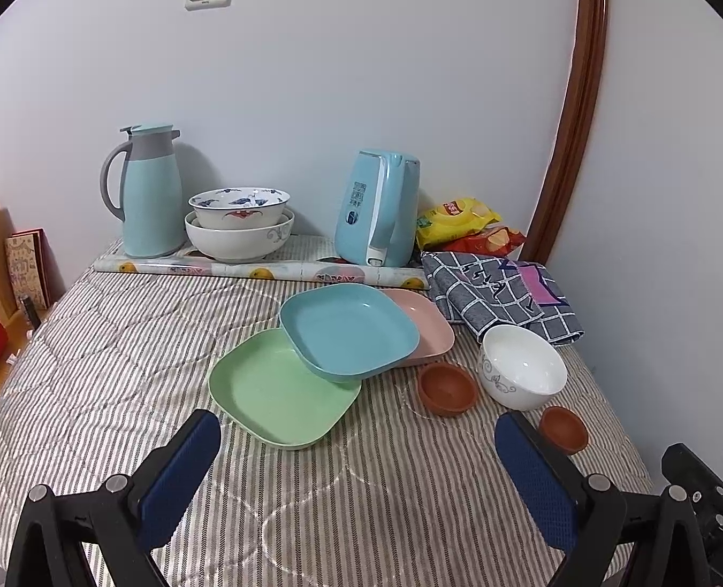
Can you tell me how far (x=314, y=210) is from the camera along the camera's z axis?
2.204 ft

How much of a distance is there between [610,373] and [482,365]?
1.319 ft

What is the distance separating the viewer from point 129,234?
48.4 cm

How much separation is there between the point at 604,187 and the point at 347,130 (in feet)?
1.826

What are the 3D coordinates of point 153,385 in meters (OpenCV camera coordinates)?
(-0.237, 0.100, 0.309)

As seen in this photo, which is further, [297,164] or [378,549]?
[297,164]

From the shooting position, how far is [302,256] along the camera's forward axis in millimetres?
599

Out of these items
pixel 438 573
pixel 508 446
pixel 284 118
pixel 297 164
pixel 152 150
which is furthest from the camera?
pixel 297 164

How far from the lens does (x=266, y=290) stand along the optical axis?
0.491m

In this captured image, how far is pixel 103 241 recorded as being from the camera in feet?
1.968

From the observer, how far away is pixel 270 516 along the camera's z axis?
22.2 centimetres

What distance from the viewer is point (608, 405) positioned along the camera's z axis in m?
0.390

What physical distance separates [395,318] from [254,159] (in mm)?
439

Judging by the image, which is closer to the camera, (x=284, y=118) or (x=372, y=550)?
(x=372, y=550)

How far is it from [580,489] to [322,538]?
235 mm

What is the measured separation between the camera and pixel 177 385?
1.039 feet

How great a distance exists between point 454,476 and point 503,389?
0.114 m

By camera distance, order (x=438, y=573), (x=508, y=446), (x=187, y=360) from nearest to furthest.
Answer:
(x=508, y=446), (x=438, y=573), (x=187, y=360)

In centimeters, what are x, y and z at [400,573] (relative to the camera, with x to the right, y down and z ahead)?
(3.3, 22.6, 19.4)

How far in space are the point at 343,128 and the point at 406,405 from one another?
0.516m

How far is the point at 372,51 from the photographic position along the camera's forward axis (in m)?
0.509

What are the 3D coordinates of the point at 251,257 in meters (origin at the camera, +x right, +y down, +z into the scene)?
(-0.177, -0.059, 0.512)

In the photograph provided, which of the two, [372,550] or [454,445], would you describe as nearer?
[372,550]
